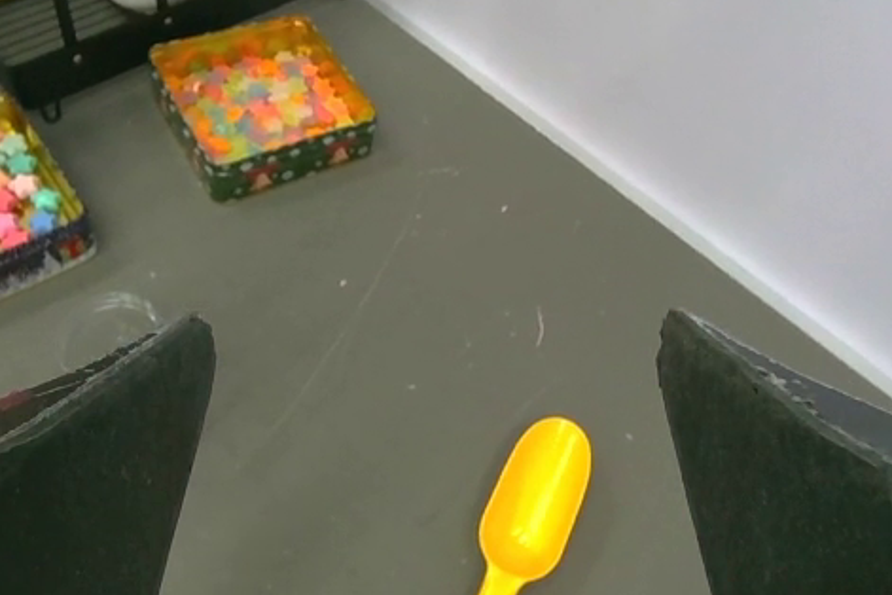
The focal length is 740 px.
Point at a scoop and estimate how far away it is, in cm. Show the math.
Pixel: (533, 510)
Opposite edges: (479, 534), (553, 564)
Size in the image = √((553 - 479)² + (564 - 534)²) = 80 px
Actual size ≈ 5.4 cm
Depth = focal length × actual size / size in the image = 740 × 5.4 / 80 = 50.0 cm
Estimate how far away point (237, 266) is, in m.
0.647
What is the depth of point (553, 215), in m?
0.757
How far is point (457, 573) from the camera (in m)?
0.529
